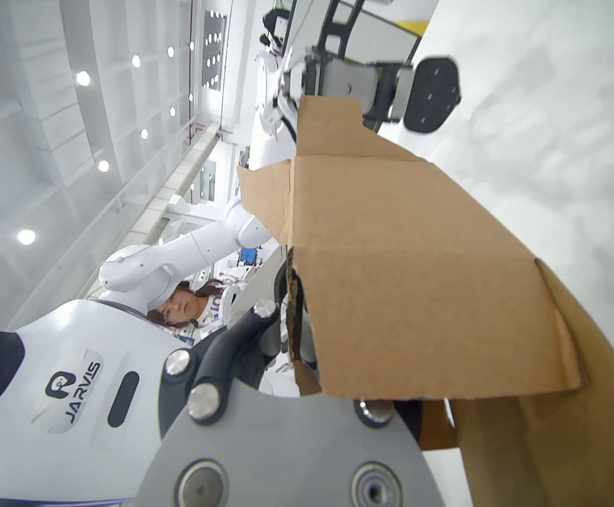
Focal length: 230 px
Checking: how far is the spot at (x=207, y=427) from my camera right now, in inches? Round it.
2 in, roughly.
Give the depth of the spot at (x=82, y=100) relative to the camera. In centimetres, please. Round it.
Around 363 cm.
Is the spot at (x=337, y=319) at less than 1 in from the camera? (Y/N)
N
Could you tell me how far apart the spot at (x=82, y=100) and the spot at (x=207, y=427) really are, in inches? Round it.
It's about 228 in.
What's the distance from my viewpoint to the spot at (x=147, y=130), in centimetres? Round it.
That's 506 cm.
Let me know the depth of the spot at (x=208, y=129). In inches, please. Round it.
About 248 in.
